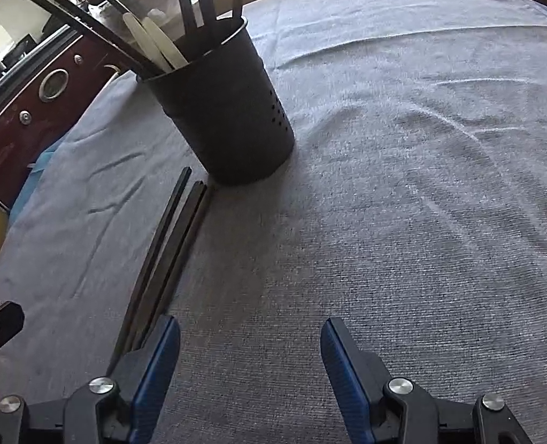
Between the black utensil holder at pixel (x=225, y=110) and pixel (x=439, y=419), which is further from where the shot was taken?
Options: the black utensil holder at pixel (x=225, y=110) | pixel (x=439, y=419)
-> the black utensil holder at pixel (x=225, y=110)
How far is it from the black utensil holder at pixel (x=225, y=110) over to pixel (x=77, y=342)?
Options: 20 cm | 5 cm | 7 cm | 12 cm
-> 20 cm
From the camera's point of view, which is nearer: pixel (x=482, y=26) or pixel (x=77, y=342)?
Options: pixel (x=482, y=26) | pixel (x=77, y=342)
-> pixel (x=77, y=342)
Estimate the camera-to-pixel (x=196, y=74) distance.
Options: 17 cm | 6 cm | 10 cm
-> 17 cm
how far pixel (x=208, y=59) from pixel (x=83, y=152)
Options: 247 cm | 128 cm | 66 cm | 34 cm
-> 34 cm
